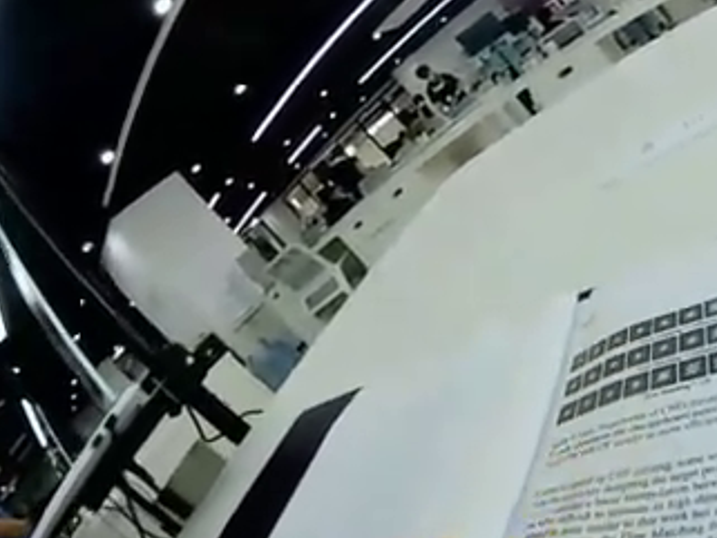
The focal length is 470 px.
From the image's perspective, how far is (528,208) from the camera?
0.391m

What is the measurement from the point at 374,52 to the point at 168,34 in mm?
3349

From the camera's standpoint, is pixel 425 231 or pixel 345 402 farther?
pixel 425 231

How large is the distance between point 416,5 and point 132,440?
245.19 inches

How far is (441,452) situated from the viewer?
184 millimetres

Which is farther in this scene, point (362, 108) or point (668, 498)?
point (362, 108)

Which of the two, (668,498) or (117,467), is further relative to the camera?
(117,467)

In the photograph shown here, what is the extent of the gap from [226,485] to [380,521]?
311 millimetres

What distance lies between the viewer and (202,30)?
11.536 feet

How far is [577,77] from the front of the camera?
186.2cm

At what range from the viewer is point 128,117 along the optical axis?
3.484m

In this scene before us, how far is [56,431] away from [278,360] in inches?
114.60

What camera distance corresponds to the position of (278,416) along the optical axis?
487mm

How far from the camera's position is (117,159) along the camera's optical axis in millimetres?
3860

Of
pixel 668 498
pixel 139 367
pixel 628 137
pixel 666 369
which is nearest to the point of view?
pixel 668 498

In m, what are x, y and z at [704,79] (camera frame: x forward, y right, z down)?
(0.318, 0.298, -0.189)

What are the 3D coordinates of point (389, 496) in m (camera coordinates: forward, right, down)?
(0.186, 0.012, 0.097)

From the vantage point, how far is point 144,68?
3118 mm

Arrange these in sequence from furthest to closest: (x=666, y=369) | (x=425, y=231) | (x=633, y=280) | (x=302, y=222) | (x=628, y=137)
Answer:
(x=302, y=222) > (x=425, y=231) > (x=628, y=137) > (x=633, y=280) > (x=666, y=369)

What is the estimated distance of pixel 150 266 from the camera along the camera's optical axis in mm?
4287

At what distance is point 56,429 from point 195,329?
10.920 ft

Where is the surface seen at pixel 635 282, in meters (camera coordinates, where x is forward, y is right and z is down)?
(0.166, 0.110, 0.002)

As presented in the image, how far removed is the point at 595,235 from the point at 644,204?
0.117 feet
